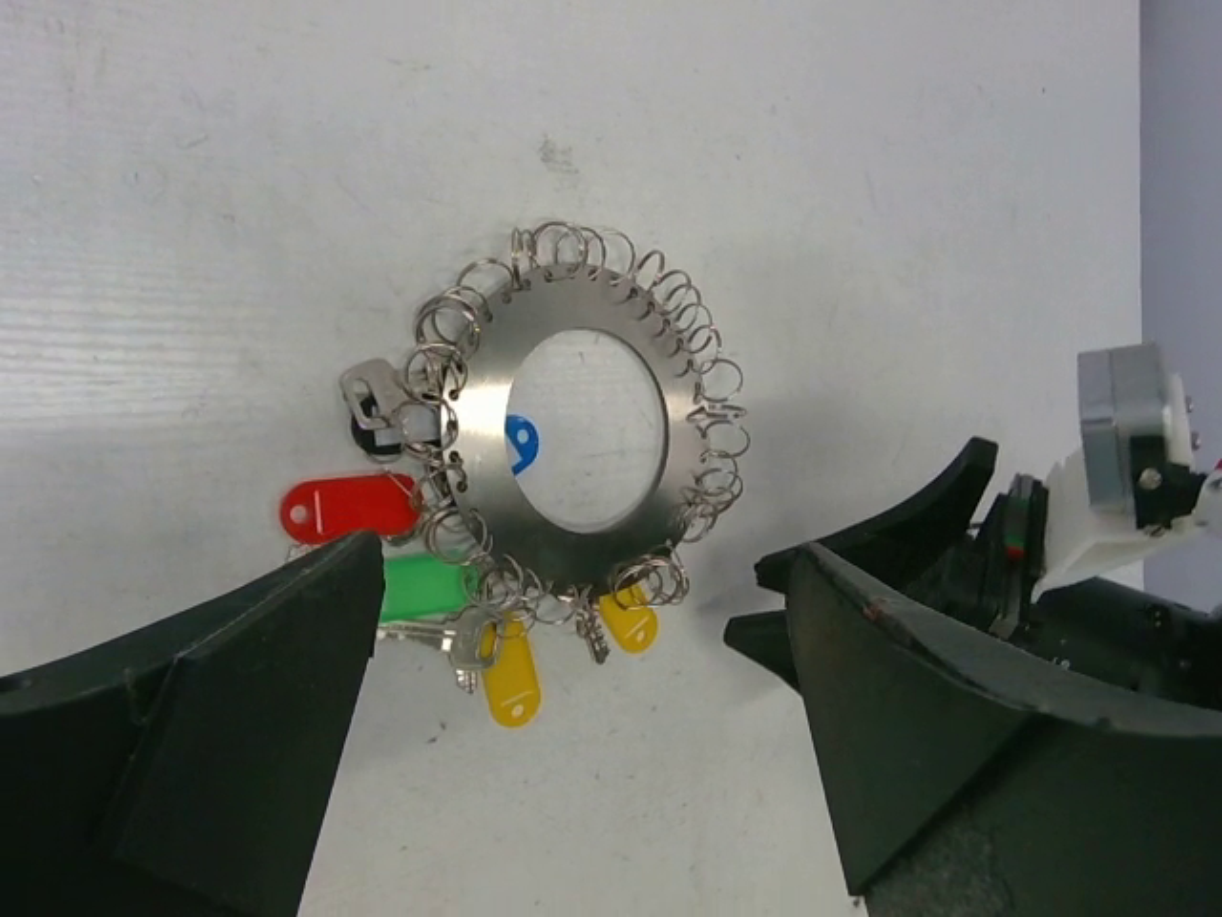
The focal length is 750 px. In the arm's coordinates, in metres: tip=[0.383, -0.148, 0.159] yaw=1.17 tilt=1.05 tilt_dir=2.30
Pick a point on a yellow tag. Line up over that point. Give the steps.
Yellow tag: pixel (631, 619)
Going straight down, the gripper lands at: (362, 520)
Gap right in the picture ~ 0.122 m
Gap up in the picture ~ -0.047 m
Picture right, in the arm's axes = (cos(yaw), sin(yaw)) = (cos(1.17), sin(1.17)) = (0.390, 0.921)
Picture up, in the arm's axes = (-sin(yaw), cos(yaw)) = (-0.921, 0.390)
Move = gap right * picture right + gap up * picture up = 0.122 * (0.390, 0.921) + (-0.047) * (-0.921, 0.390) = (0.091, 0.094) m
Target = tip + move = (0.383, -0.148) + (0.091, 0.094) = (0.474, -0.054) m
Length of the move = sqrt(0.091**2 + 0.094**2) = 0.131 m
Already lined up (within 0.02 m)? 0.131 >= 0.02, so no
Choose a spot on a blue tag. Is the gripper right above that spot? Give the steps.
Blue tag: pixel (520, 430)
Going straight down, the gripper lands at: (362, 520)
Gap right in the picture ~ 0.064 m
Gap up in the picture ~ 0.035 m
Picture right, in the arm's axes = (cos(yaw), sin(yaw)) = (cos(1.17), sin(1.17)) = (0.390, 0.921)
Picture up, in the arm's axes = (-sin(yaw), cos(yaw)) = (-0.921, 0.390)
Move = gap right * picture right + gap up * picture up = 0.064 * (0.390, 0.921) + 0.035 * (-0.921, 0.390) = (-0.007, 0.073) m
Target = tip + move = (0.383, -0.148) + (-0.007, 0.073) = (0.376, -0.075) m
Length of the move = sqrt((-0.007)**2 + 0.073**2) = 0.073 m
Lined up (within 0.02 m)? 0.073 >= 0.02, so no
